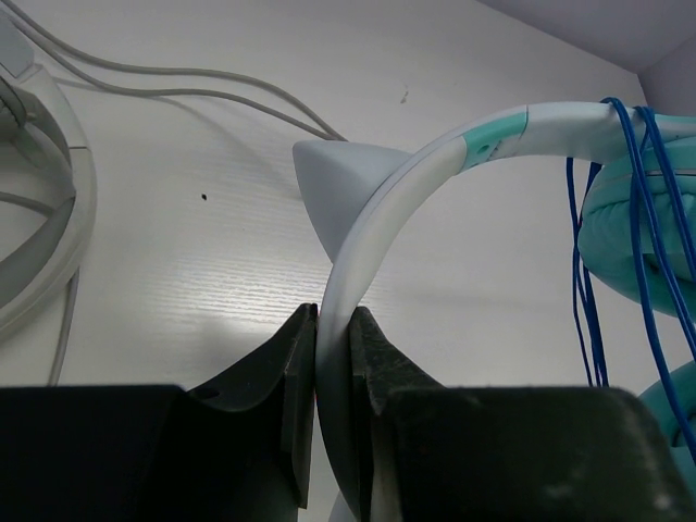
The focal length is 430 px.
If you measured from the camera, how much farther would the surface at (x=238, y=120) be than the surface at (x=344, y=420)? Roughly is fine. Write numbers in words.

eight inches

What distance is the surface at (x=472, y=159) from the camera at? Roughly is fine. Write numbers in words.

six inches

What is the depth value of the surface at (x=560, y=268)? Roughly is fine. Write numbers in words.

seventeen inches

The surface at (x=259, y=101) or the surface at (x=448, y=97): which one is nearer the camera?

the surface at (x=259, y=101)

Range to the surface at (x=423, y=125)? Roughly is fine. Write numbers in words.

sixteen inches

